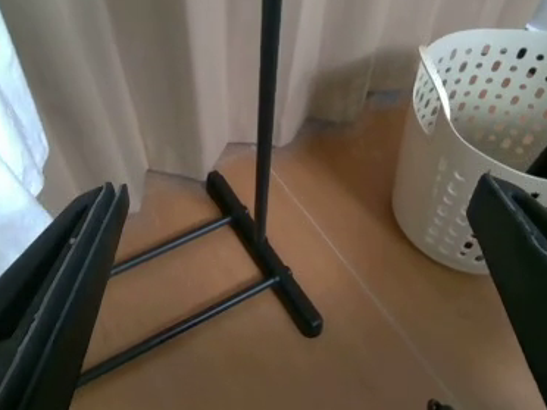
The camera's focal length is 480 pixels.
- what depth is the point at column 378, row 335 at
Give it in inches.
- 33.6 in
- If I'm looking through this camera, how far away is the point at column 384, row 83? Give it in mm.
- 1203 mm
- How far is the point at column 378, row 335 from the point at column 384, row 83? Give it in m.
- 0.645 m
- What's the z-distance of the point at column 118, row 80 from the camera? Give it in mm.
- 797 mm
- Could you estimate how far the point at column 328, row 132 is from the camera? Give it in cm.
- 117.0 cm
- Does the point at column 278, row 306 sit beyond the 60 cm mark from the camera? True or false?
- True
